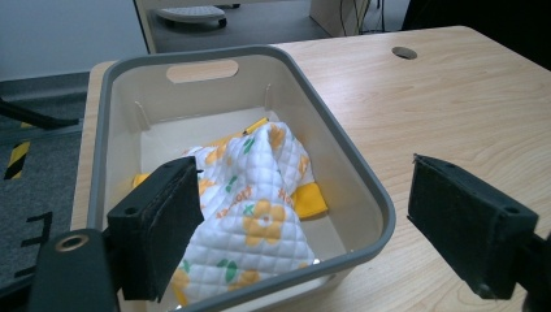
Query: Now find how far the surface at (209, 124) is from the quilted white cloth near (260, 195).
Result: 8.0 inches
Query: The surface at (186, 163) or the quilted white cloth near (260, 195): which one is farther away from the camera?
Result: the quilted white cloth near (260, 195)
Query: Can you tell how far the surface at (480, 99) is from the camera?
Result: 17.8 inches
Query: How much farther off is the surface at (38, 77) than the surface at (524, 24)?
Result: 16.1 inches
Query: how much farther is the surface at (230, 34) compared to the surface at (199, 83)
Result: 55.3 inches
